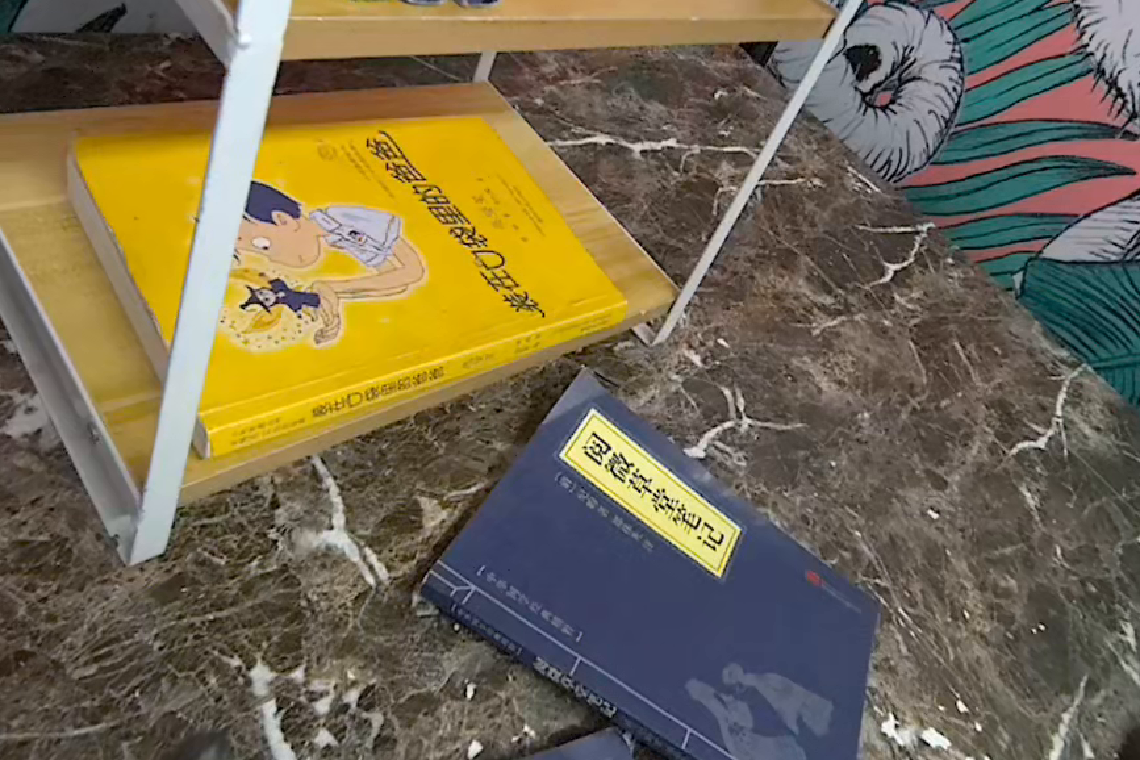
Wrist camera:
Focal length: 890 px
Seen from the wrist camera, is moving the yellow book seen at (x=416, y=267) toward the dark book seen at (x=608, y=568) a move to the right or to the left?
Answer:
Right.
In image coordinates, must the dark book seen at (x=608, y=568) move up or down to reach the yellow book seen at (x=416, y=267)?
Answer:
Up.
